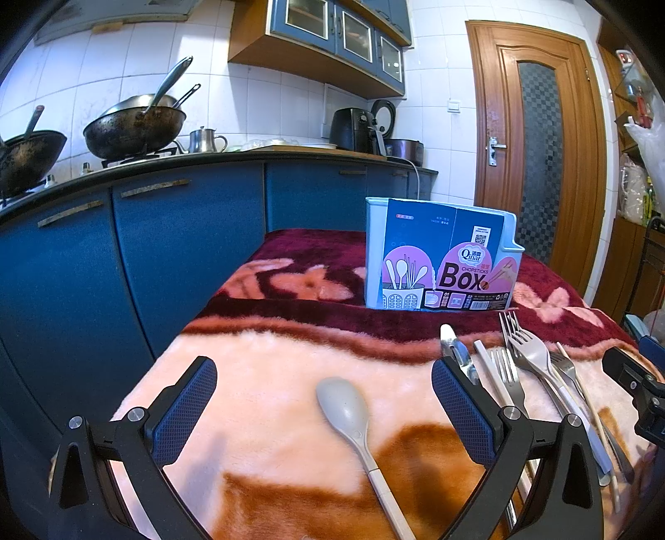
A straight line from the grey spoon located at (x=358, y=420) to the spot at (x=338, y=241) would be 15 in long.
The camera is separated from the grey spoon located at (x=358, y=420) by 5 in.
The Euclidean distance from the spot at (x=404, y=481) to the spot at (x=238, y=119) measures 50 in.
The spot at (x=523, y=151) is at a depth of 38 in.
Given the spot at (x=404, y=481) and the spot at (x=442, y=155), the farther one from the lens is the spot at (x=442, y=155).
